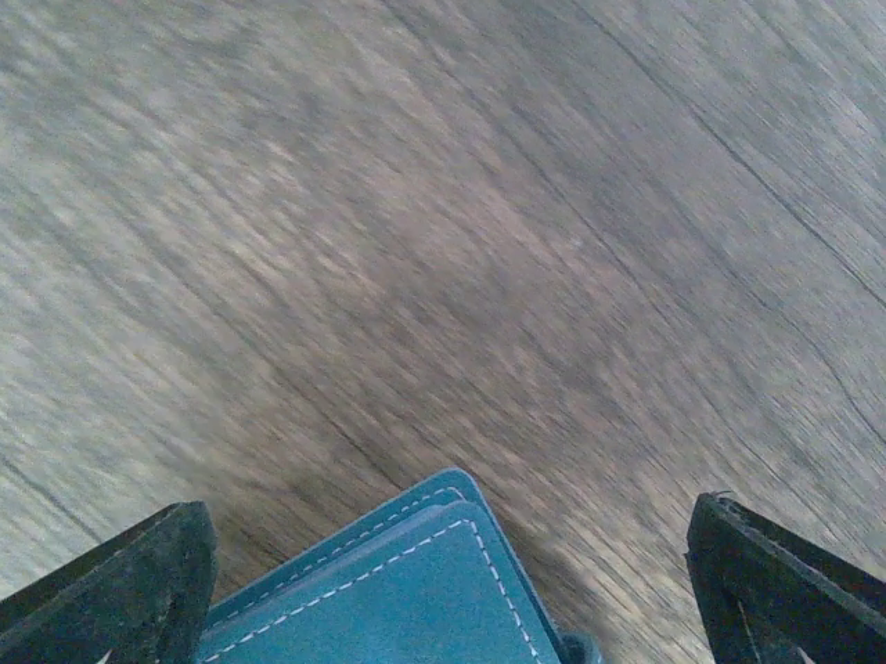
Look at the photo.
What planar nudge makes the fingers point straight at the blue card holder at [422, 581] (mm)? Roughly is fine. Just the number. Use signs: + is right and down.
(-6, +15)
